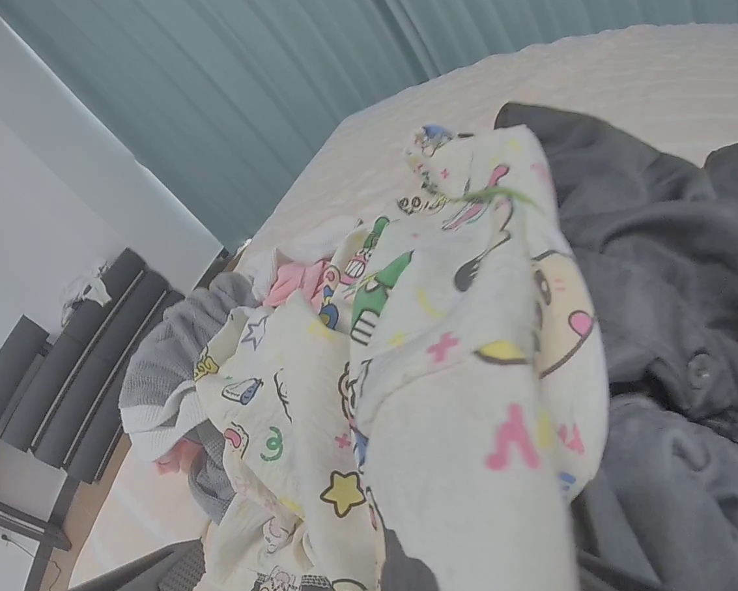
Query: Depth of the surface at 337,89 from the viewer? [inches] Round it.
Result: 55 inches
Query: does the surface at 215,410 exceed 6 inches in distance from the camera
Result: yes
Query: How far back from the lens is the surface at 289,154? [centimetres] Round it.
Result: 167 centimetres
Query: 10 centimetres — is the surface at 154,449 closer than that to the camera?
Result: no
